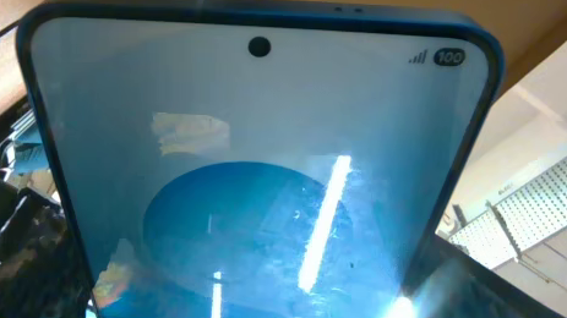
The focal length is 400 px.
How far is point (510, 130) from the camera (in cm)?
258.9
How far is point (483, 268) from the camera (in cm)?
7.5
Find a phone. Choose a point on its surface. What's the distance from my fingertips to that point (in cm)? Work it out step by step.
Where the fingertips would meet: at (250, 247), depth ≈ 9.5 cm
Phone: at (260, 124), depth ≈ 7.3 cm
Forward = object depth - fingertip depth = 7.3 - 9.5 = -2.2 cm
Right of the fingertips ≈ 0.2 cm
Down from the fingertips ≈ -3.1 cm
Straight-line distance = √(forward² + right² + down²) = √((-2.2)² + 0.2² + (-3.1)²) = 3.8 cm
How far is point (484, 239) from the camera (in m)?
2.77
